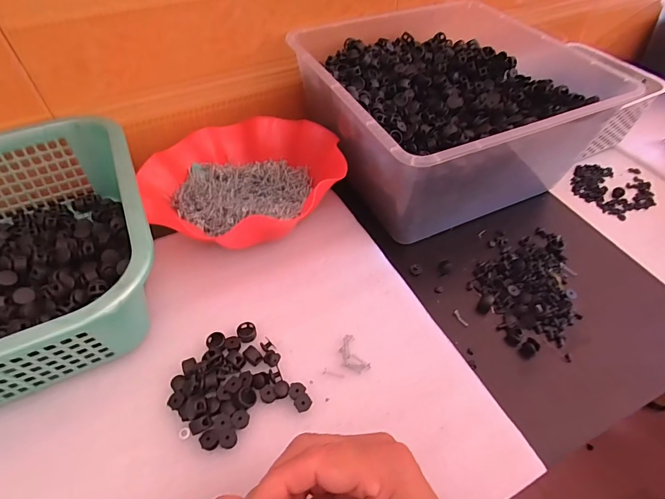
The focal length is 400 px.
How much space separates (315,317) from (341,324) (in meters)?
0.026

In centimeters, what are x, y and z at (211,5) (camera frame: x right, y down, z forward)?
(-13.7, -27.7, 44.9)

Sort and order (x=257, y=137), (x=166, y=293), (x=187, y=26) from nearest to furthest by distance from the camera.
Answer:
(x=166, y=293) < (x=187, y=26) < (x=257, y=137)

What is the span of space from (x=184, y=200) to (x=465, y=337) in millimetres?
338

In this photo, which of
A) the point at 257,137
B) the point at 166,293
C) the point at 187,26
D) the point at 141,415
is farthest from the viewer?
the point at 257,137

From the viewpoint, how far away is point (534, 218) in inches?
19.57

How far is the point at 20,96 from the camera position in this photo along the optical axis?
1.406ft

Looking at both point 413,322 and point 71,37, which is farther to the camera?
point 71,37

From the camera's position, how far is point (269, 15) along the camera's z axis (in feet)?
1.602

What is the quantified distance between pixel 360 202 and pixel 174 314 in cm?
25.0

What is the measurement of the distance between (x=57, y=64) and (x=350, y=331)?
416 mm

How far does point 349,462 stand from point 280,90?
48.5 cm

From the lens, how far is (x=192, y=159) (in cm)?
50.8

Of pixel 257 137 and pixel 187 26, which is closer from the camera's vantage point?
pixel 187 26

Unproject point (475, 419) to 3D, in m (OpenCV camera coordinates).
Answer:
(0.114, 0.135, 0.314)

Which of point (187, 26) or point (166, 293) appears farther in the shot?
point (187, 26)

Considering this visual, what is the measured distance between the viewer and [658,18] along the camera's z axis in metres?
0.876

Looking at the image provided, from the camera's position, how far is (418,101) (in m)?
0.499

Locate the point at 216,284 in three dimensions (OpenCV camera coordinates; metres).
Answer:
(-0.119, 0.036, 0.409)

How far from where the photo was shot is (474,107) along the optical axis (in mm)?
503

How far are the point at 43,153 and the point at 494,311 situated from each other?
52.2 centimetres

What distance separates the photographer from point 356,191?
492mm

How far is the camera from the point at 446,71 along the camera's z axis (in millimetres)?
528
